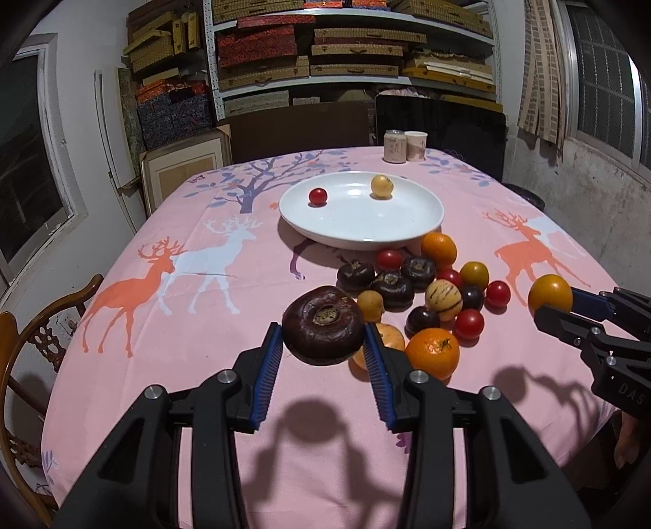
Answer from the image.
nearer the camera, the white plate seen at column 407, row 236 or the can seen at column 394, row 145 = white plate
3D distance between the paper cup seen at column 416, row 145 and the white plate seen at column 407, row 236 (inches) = 19.1
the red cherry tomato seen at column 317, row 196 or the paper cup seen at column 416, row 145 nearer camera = red cherry tomato
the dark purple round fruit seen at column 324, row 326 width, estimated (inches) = 1.6
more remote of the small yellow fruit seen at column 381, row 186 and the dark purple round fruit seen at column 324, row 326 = small yellow fruit
